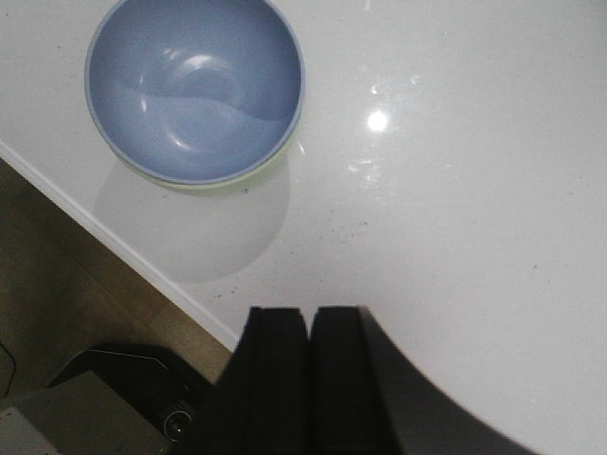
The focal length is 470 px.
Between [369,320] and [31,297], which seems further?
[31,297]

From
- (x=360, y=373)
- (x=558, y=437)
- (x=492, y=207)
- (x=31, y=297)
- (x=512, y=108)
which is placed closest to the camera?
(x=360, y=373)

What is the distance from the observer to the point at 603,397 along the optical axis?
0.30 metres

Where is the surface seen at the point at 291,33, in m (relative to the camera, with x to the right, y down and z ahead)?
(-0.006, -0.117, 0.300)

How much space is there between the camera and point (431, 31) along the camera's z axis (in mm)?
399

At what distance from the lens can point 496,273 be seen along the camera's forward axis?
325 mm

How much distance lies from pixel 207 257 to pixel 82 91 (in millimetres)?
176

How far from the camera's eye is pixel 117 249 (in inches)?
13.12

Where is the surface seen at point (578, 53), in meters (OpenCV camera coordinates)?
(0.230, -0.135, 0.390)

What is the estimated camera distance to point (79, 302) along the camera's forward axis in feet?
3.47

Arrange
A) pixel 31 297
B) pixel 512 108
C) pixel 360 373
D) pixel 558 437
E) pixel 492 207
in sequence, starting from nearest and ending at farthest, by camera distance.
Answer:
1. pixel 360 373
2. pixel 558 437
3. pixel 492 207
4. pixel 512 108
5. pixel 31 297

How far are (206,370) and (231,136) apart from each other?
0.78 metres

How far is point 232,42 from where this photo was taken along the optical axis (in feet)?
1.11

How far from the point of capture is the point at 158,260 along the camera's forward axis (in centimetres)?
32.9

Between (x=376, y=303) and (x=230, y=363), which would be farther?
(x=376, y=303)

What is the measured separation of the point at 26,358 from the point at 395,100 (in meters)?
1.01

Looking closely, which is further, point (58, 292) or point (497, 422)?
point (58, 292)

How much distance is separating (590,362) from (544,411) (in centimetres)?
4.6

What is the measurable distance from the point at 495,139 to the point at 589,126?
75 mm

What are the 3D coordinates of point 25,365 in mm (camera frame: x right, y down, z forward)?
(-591, 320, 1011)

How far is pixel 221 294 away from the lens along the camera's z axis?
0.32 m

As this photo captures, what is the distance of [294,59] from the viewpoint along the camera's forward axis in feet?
1.00

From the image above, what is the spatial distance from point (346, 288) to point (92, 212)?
0.628 ft
